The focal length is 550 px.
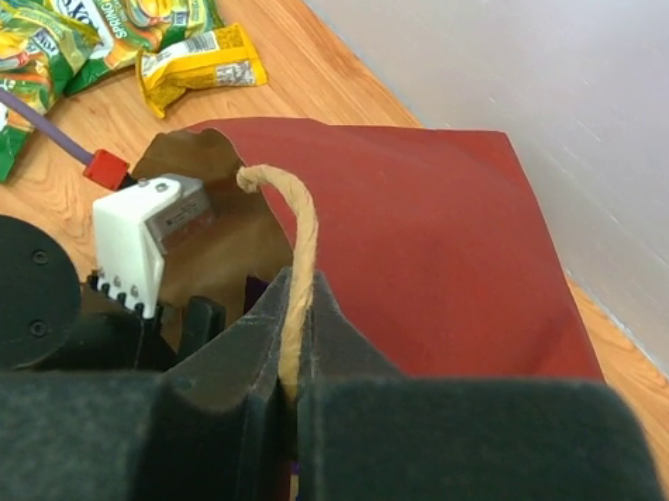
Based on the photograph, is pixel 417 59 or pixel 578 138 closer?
pixel 578 138

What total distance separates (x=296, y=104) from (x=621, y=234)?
30.7 cm

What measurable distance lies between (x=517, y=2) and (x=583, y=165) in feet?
0.433

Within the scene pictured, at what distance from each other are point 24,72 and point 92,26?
0.284ft

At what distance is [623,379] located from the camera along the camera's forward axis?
18.00 inches

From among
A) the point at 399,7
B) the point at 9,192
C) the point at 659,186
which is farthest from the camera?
the point at 399,7

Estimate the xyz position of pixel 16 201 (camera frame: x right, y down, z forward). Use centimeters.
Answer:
(-26.0, -4.0, 43.8)

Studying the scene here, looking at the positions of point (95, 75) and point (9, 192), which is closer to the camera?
point (9, 192)

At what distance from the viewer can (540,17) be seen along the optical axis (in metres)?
0.377

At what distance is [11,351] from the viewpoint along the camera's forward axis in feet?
0.580

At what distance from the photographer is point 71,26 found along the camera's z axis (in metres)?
0.479

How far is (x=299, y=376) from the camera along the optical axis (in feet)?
0.261

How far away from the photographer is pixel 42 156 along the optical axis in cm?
45.9

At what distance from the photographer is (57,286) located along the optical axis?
0.635 feet

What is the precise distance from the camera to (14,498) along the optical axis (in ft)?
0.098

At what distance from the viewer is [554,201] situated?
1.511 feet

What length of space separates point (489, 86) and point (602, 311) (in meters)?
0.218

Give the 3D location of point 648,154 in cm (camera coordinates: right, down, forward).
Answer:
(21.4, -6.6, 36.9)

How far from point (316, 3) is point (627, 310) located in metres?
0.428

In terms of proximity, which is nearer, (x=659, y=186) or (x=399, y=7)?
(x=659, y=186)

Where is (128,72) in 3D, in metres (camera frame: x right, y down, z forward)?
(-0.197, -0.171, 0.510)

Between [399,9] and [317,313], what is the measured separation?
17.40 inches

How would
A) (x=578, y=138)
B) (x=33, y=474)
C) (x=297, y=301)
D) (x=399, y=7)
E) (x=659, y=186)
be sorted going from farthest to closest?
(x=399, y=7), (x=578, y=138), (x=659, y=186), (x=297, y=301), (x=33, y=474)
